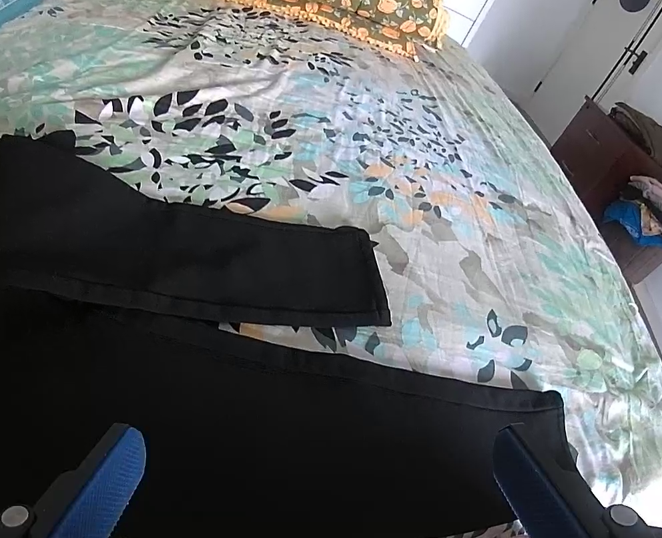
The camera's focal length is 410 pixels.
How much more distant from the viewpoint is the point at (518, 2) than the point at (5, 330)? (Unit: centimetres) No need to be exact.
197 cm
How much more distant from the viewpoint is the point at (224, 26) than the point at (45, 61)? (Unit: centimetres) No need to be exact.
29 cm
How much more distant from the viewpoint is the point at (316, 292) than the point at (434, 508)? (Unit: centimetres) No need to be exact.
11 cm
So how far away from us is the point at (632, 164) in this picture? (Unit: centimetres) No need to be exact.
150 cm
